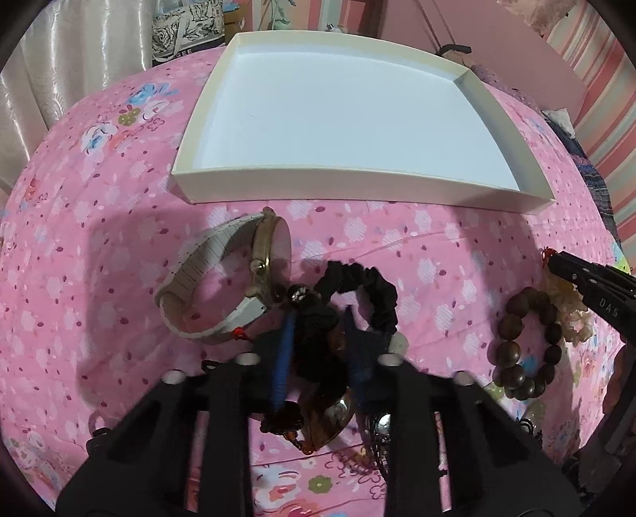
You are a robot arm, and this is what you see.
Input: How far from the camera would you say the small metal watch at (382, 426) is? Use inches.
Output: It's 4.0 in away.
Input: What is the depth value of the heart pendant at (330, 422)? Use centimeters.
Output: Maybe 10.4 cm.
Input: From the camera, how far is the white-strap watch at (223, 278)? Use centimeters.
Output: Maybe 13.3 cm.
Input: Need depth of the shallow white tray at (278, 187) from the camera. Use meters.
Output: The shallow white tray at (278, 187) sits about 0.140 m away.
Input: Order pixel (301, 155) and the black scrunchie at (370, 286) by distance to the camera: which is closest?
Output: It looks like the black scrunchie at (370, 286) is nearer.
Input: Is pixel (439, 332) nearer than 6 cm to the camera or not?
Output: Nope.
